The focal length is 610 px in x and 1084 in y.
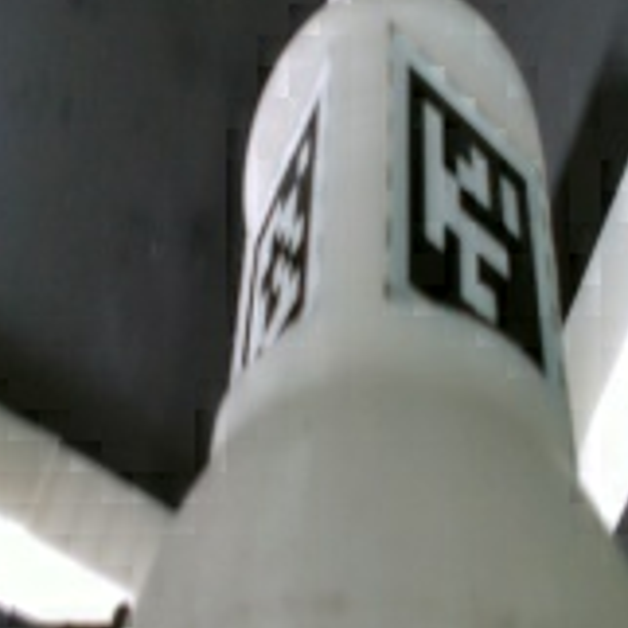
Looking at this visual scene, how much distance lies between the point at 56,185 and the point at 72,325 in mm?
28

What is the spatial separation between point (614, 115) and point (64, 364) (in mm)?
188

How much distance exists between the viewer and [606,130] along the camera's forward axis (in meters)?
0.19

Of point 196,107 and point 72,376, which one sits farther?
point 72,376

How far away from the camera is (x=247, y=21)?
18.8 centimetres

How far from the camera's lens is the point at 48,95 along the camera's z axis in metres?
0.19

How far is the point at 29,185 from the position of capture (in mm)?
202

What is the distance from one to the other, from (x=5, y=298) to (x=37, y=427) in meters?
0.03

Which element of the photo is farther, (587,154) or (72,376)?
(72,376)

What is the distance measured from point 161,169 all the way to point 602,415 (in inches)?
5.65

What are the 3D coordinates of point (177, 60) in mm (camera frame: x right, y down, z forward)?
(-42, -44, 191)

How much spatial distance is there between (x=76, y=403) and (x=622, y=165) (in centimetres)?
19.0

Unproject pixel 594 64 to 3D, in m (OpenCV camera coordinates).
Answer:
(0.086, -0.043, 0.189)

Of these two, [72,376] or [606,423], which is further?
[72,376]

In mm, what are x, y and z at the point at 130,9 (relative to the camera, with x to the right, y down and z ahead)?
(-55, -51, 188)

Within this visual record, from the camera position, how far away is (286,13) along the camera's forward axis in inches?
7.37

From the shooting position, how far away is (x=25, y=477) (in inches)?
8.24

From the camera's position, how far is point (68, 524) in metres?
0.21

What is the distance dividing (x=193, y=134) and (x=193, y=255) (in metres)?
0.02

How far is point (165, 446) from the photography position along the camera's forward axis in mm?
225

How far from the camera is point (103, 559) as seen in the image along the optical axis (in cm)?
20.4
